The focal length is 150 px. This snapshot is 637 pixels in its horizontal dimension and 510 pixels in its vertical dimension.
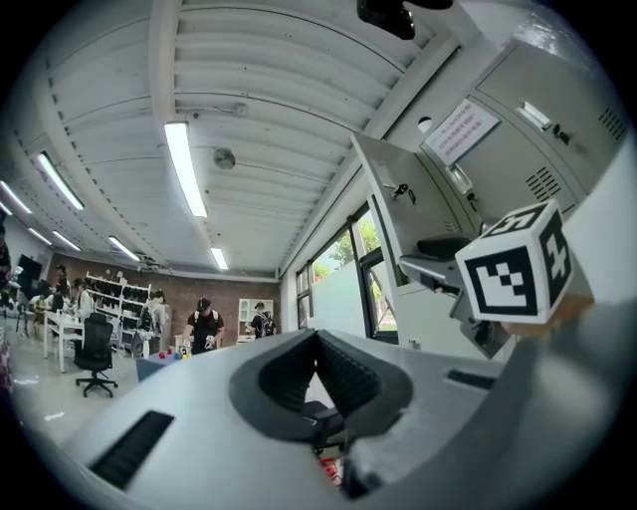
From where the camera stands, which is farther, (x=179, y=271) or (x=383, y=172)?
(x=179, y=271)

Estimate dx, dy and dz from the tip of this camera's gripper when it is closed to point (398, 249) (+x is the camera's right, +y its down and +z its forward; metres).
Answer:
(0.120, -0.061, 0.112)

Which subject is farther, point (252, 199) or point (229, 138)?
point (252, 199)

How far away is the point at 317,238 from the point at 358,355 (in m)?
2.531

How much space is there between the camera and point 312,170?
166.8cm

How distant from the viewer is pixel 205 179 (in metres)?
1.517

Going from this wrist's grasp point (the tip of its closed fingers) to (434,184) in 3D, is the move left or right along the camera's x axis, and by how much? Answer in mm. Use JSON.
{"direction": "right", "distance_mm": 343}

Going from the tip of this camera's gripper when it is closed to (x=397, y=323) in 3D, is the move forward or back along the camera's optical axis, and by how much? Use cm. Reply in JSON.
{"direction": "forward", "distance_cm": 34.4}

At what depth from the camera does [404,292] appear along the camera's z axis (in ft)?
1.477

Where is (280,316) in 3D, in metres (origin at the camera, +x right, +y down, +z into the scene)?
(-1.160, 1.910, 4.356)

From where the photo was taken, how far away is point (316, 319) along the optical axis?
1.636m

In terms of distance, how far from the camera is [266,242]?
3.131 m

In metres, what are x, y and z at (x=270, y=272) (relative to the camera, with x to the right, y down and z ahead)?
(-1.540, 0.587, 4.705)

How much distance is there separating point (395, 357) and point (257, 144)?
1.808 m

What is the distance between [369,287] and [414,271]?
1.519 meters

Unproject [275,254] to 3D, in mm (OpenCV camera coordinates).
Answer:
(-1087, 5, 3739)

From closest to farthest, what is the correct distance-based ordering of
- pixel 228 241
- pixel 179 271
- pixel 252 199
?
pixel 252 199 < pixel 228 241 < pixel 179 271

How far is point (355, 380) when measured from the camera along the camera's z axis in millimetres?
62

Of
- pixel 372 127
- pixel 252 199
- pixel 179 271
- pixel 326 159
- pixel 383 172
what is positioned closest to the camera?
pixel 383 172

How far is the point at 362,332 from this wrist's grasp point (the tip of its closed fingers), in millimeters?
1900

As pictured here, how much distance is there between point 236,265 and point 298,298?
2060mm

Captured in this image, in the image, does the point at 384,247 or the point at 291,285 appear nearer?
the point at 384,247

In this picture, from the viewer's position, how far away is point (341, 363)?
73 millimetres

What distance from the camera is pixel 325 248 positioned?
2.816 meters

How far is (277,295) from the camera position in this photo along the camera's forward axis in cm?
458.4

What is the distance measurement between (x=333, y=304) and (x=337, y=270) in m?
0.558

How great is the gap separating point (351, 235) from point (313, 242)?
94.6 centimetres
